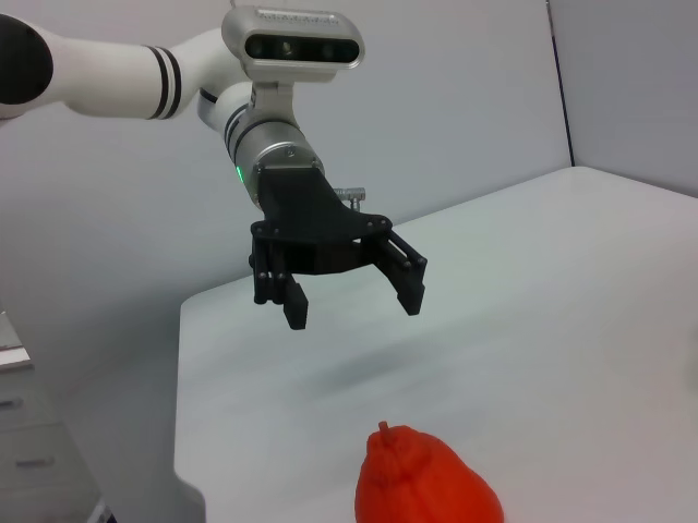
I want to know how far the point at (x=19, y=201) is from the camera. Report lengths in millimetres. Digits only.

812

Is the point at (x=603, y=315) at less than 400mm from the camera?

No

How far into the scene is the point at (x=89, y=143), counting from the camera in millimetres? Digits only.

810

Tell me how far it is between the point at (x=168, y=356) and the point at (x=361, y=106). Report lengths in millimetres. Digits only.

434

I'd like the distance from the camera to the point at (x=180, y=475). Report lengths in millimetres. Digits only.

513

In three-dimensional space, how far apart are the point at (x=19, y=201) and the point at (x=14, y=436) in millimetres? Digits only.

680

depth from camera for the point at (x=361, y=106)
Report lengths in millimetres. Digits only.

881

